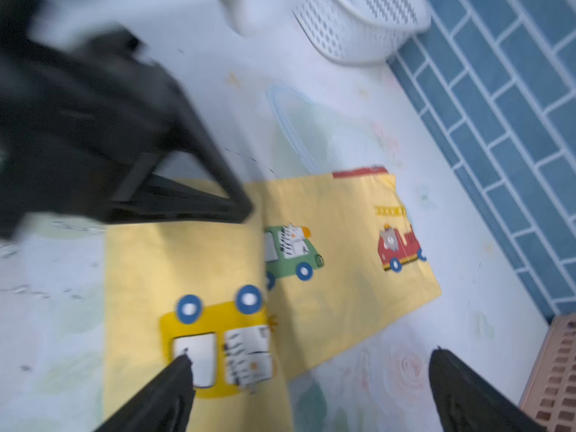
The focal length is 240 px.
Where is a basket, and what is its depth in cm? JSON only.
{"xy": [357, 29], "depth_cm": 36.0}
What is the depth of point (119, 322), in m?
0.184
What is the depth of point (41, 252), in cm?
18.0
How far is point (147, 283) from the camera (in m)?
0.193
